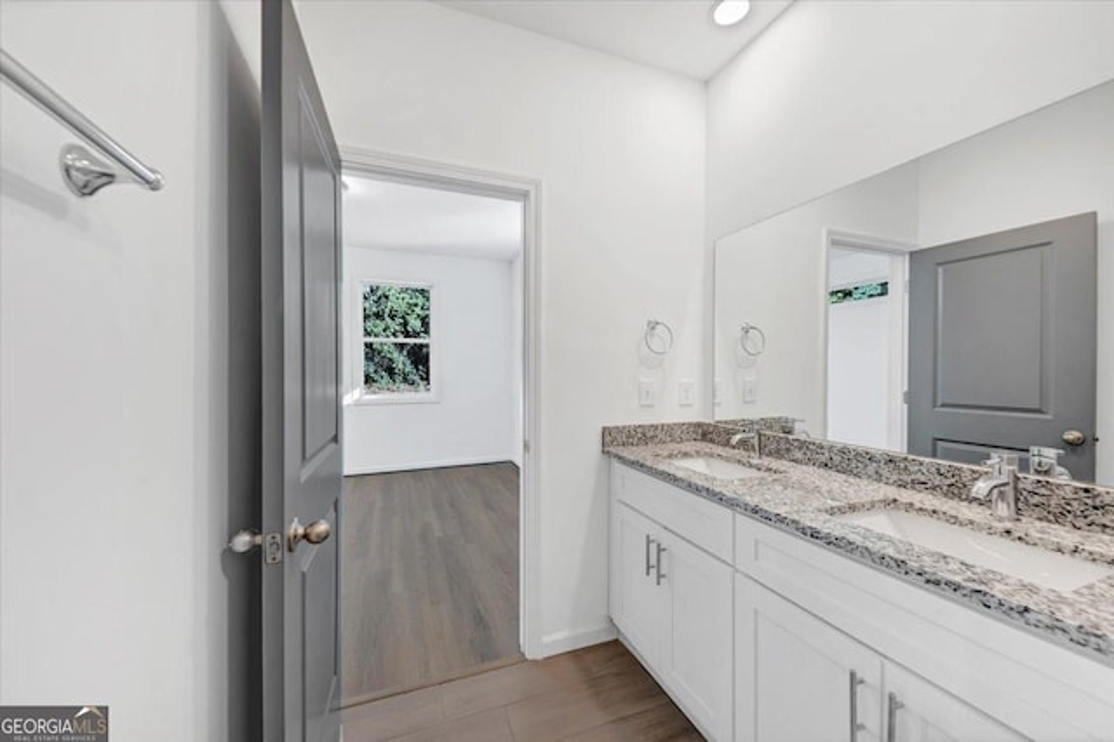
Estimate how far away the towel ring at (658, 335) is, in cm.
224.0
